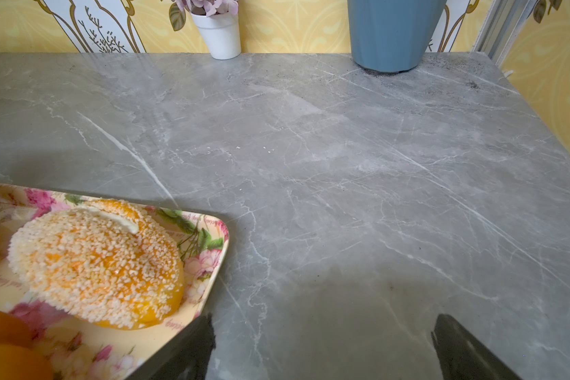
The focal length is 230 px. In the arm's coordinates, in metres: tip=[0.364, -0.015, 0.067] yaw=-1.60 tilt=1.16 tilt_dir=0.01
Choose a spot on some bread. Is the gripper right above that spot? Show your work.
Bread: pixel (107, 274)
Where the gripper would land: (327, 353)
Error right in the picture ≈ -0.123 m
Error up in the picture ≈ 0.028 m
Picture right, in the arm's axes = (cos(yaw), sin(yaw)) = (cos(-1.60), sin(-1.60)) = (-0.029, -1.000)
Picture up, in the arm's axes = (-sin(yaw), cos(yaw)) = (1.000, -0.029)
Move = error right · picture right + error up · picture up = -0.123 · (-0.029, -1.000) + 0.028 · (1.000, -0.029) = (0.032, 0.122) m
Goal = tip + move = (0.364, -0.015) + (0.032, 0.122) = (0.396, 0.107) m
Distance to move = √(0.032² + 0.122²) = 0.126 m
Lined up (within 0.02 m)? 0.126 ≥ 0.02, so no
